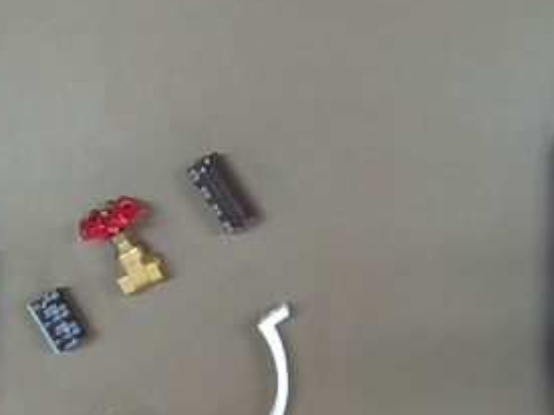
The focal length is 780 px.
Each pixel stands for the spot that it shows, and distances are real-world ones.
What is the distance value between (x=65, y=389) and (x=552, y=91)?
47.0cm

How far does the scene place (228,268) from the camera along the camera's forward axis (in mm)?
641

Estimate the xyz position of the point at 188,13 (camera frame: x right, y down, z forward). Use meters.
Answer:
(-0.073, -0.159, 0.633)

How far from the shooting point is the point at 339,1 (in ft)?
2.09

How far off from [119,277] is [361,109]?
0.24m

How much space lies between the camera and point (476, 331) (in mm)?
651

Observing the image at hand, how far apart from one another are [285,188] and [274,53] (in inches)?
4.34

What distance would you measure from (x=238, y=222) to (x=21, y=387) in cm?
23.0

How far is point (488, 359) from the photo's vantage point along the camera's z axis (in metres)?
0.65

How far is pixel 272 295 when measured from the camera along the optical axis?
0.64 metres

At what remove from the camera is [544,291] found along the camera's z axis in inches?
25.65

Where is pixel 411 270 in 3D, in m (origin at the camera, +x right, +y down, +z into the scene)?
(0.110, 0.052, 0.647)

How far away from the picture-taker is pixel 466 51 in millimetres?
643

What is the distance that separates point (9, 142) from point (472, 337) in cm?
41.4

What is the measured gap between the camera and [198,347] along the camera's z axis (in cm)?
64.3

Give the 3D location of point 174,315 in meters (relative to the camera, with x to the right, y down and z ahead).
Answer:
(-0.085, 0.089, 0.641)

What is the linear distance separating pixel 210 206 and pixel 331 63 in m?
0.15

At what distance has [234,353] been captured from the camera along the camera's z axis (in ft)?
2.11
